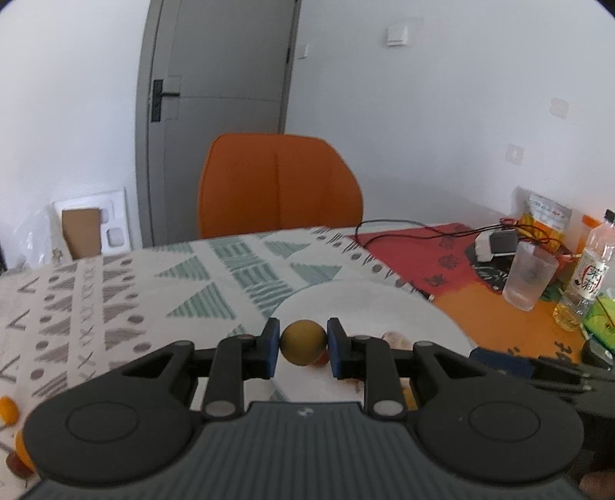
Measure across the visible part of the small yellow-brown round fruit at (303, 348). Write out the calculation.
Real size ≈ 2.3 cm
Opposite edges: (303, 319), (303, 366)
Size in the image = 366 - 319 = 47 px
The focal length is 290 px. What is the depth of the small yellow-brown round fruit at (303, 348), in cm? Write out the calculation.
Depth = focal length * real size / size in the image = 290 * 2.3 / 47 = 14.2 cm
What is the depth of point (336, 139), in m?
1.27
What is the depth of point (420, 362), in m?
0.09
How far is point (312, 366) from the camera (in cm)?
25.2
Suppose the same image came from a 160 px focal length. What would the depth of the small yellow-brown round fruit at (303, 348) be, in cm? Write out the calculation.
Depth = focal length * real size / size in the image = 160 * 2.3 / 47 = 7.8 cm
